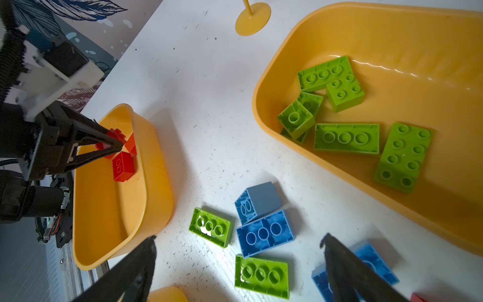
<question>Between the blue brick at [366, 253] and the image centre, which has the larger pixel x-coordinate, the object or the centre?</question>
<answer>the object</answer>
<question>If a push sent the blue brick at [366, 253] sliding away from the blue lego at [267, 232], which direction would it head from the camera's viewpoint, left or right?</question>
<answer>right</answer>
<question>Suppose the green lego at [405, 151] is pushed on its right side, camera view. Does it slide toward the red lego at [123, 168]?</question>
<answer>yes</answer>
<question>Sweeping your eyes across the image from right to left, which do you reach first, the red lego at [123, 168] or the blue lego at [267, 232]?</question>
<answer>the blue lego</answer>
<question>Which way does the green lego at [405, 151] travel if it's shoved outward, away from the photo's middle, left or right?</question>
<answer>right</answer>
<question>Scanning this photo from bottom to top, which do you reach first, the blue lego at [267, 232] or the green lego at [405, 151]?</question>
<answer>the blue lego</answer>
